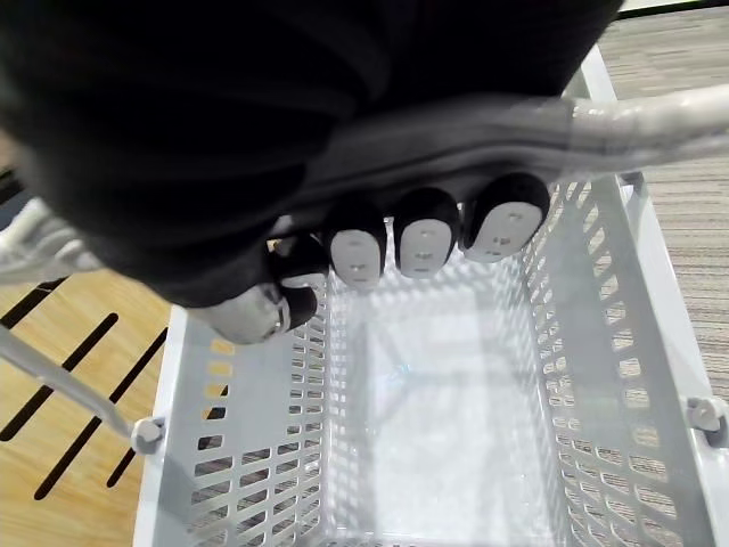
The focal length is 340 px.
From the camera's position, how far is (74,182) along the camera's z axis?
0.050 metres

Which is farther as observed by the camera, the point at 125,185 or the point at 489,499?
the point at 489,499

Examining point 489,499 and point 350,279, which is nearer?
point 350,279

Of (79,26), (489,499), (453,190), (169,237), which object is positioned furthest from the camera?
(489,499)

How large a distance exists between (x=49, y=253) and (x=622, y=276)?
0.194m

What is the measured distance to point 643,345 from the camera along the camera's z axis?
0.426 feet

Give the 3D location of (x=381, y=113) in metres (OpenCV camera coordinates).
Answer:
(0.005, -0.034, 0.067)

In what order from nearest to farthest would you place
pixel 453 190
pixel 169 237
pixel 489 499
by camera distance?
pixel 169 237 < pixel 453 190 < pixel 489 499

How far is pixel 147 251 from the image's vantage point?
0.198 ft

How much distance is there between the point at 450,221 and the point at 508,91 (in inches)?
1.06

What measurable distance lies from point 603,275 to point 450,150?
0.129 metres

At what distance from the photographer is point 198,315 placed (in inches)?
3.34

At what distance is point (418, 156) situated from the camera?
0.073 meters

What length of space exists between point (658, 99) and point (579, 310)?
0.150 metres

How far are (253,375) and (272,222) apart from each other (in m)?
0.200

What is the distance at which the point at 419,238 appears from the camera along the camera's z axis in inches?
3.28

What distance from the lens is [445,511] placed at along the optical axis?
0.974 feet

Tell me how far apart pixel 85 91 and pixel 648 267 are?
16.7 cm

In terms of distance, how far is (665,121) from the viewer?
0.209 ft

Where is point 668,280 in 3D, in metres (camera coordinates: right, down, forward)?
(0.114, -0.002, 0.125)

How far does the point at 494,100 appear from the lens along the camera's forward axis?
65mm

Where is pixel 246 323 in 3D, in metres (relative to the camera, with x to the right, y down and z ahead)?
(-0.029, 0.010, 0.090)

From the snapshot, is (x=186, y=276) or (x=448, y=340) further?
(x=448, y=340)
